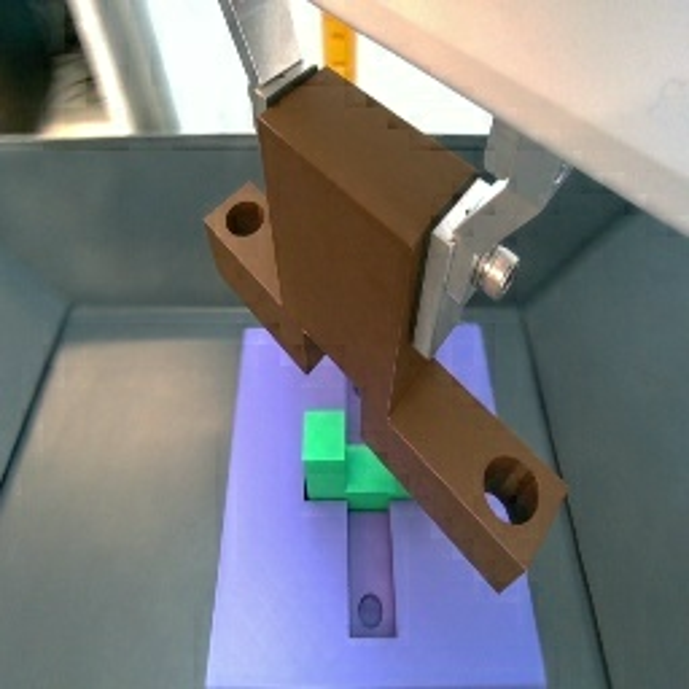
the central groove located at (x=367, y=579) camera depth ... 327 mm
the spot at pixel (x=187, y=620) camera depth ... 346 mm
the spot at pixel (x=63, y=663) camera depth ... 333 mm
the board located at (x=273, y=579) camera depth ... 309 mm
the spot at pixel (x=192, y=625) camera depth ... 345 mm
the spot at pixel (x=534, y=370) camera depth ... 452 mm
